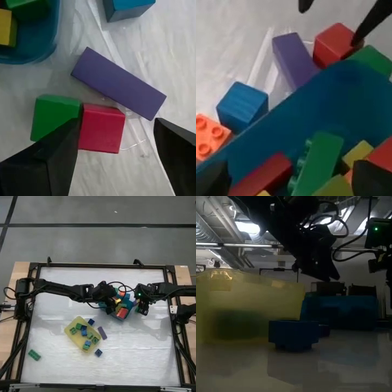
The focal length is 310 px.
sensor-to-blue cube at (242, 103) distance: 23 cm
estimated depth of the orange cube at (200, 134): 22 cm
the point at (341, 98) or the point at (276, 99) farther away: the point at (276, 99)
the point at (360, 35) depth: 24 cm
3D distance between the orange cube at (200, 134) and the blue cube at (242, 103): 4 cm
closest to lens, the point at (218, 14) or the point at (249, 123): the point at (249, 123)
